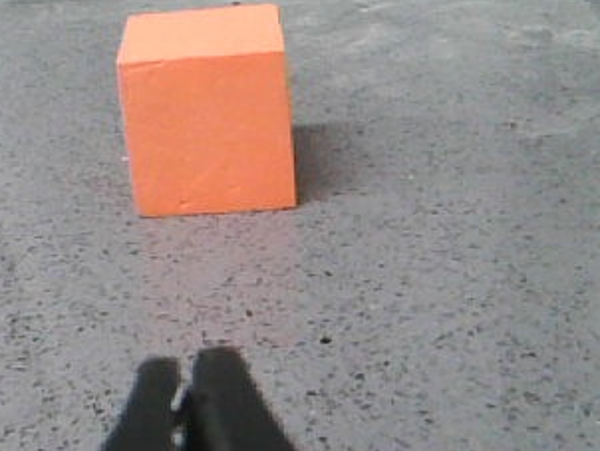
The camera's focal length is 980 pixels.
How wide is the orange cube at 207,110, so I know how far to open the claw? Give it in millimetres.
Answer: That'd be about 59 millimetres.
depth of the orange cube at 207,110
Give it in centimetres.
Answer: Its depth is about 34.4 centimetres.
